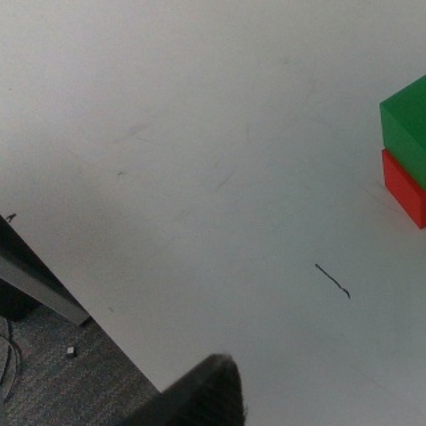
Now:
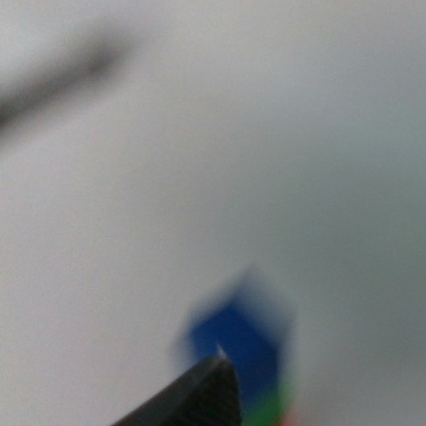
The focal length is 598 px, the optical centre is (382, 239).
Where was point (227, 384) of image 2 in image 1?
on the gripper
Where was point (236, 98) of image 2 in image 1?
out of view
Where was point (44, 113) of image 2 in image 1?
out of view
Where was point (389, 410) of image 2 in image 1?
out of view
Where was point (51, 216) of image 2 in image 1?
out of view
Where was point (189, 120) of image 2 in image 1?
out of view
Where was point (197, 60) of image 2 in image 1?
out of view
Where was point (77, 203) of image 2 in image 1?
out of view
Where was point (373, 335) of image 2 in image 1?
out of view
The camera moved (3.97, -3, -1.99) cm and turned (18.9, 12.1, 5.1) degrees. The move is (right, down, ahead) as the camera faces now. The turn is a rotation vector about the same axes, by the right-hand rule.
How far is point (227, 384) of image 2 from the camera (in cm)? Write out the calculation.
Same point in image 1: it moves with the camera, so can't triangulate
Depth by eye ≈ 10.7 cm
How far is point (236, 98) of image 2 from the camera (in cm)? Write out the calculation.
Same point in image 1: out of view, so can't triangulate
Depth by eye ≈ 79.9 cm
